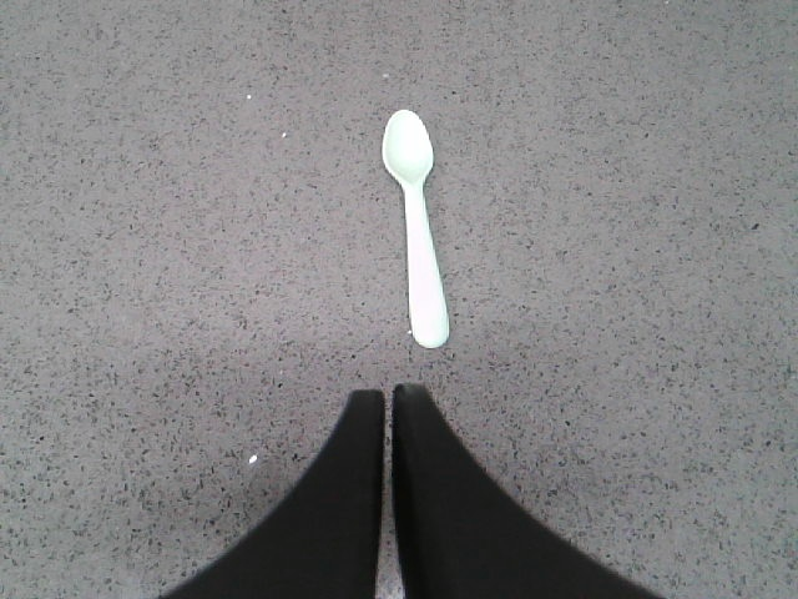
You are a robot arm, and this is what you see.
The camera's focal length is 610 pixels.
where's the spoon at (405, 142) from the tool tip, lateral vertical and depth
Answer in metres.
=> Right: 0.019 meters / up: 0.003 meters / forward: 0.303 meters
